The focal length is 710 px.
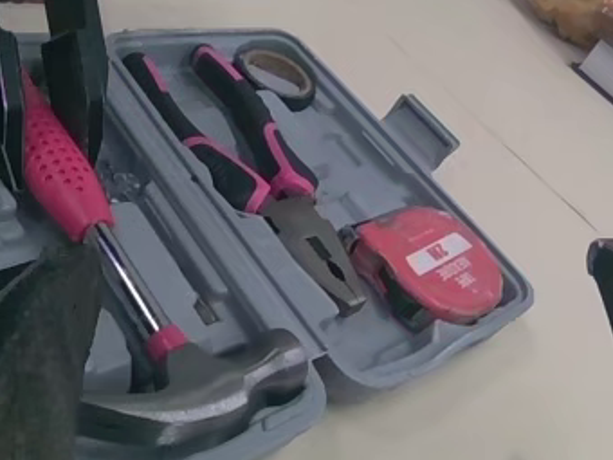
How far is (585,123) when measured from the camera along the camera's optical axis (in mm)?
539

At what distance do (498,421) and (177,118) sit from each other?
0.590 ft

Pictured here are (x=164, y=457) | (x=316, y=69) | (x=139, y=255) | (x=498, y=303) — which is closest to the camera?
(x=164, y=457)

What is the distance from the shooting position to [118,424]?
0.183 meters

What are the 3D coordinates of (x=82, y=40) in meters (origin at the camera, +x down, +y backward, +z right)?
(-0.068, -0.251, -0.080)

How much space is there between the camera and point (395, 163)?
0.347 meters

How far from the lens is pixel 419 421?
267mm

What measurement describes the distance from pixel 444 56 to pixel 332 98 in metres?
0.181

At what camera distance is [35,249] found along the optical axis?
9.17 inches

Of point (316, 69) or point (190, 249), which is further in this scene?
point (316, 69)

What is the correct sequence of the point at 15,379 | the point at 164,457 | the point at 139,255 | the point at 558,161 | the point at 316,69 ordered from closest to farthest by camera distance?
the point at 15,379 < the point at 164,457 < the point at 139,255 < the point at 316,69 < the point at 558,161

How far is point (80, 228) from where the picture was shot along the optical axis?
232 mm

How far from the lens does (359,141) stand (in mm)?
357

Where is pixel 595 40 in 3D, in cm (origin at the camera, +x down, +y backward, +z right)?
(-17.2, -64.0, 26.2)

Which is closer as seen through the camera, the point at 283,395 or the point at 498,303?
the point at 283,395

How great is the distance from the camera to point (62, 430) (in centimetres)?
8.2

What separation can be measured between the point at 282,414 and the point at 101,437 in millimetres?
56

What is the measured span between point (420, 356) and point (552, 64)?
422 mm

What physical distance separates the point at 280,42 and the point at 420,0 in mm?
237

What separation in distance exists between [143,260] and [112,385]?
0.154 feet

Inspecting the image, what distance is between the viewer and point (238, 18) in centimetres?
41.8

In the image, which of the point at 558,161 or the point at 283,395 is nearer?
the point at 283,395

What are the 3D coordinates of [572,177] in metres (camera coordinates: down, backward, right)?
(-0.035, -0.465, 0.173)
